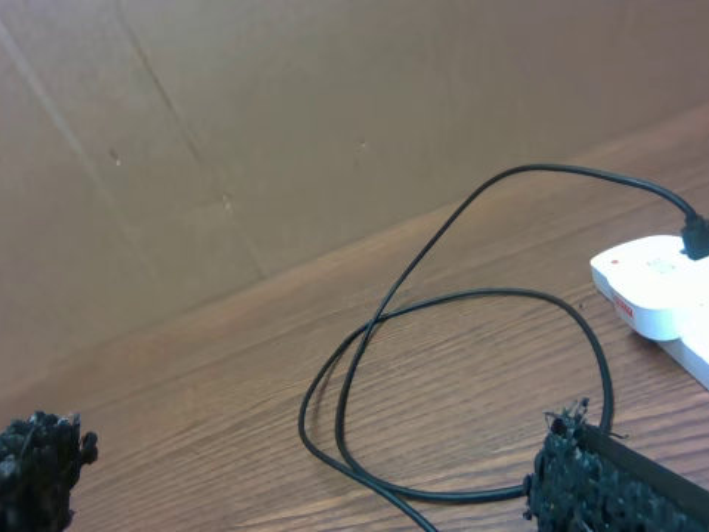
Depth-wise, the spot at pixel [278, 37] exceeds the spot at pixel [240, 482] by 179 mm.
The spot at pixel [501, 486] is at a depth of 279 mm.
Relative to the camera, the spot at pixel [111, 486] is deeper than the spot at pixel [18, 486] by 336 mm.
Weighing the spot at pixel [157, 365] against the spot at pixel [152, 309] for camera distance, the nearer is the spot at pixel [157, 365].
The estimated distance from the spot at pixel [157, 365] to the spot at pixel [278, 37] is 413 mm.
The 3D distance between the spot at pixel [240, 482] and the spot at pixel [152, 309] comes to 400 mm.
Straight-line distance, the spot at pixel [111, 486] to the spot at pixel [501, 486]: 334 mm.
